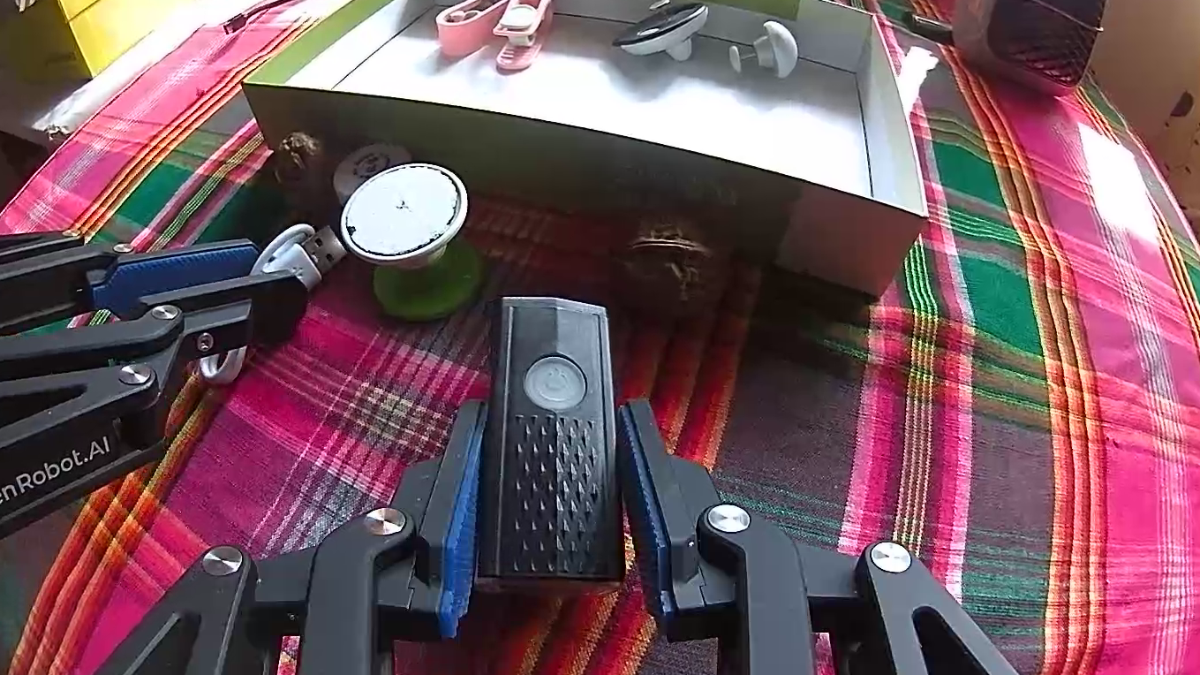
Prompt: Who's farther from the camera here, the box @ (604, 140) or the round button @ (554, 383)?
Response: box

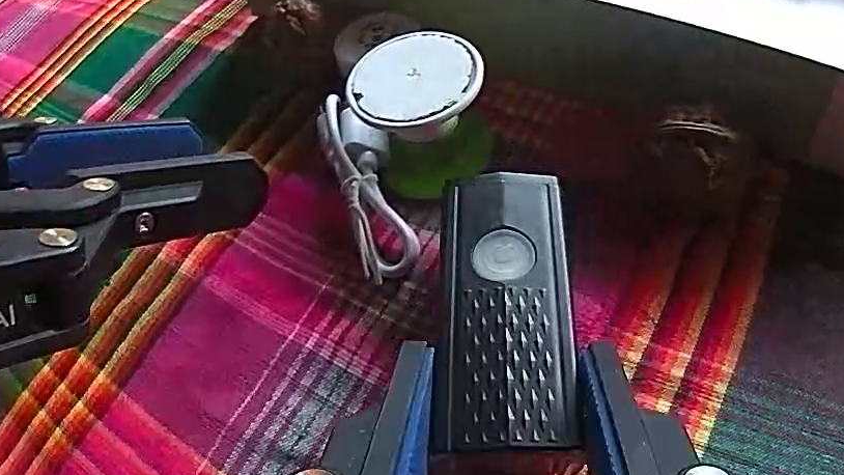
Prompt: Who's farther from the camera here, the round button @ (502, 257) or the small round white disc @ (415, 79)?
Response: small round white disc

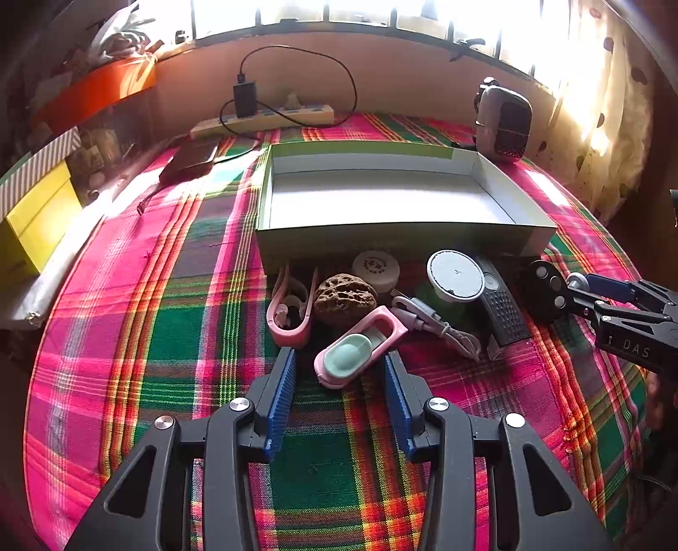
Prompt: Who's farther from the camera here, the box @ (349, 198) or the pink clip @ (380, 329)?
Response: box

